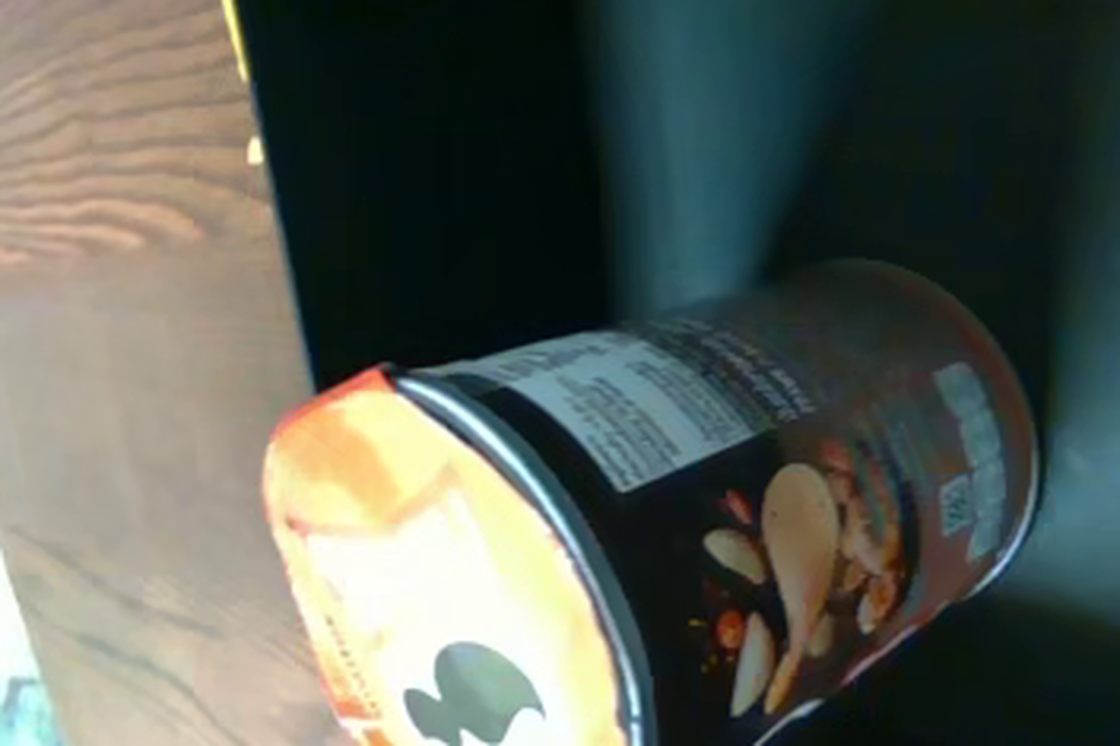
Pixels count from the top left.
> will need to grip the container, how wide is it
5.8cm
> The container — depth?
11.6cm
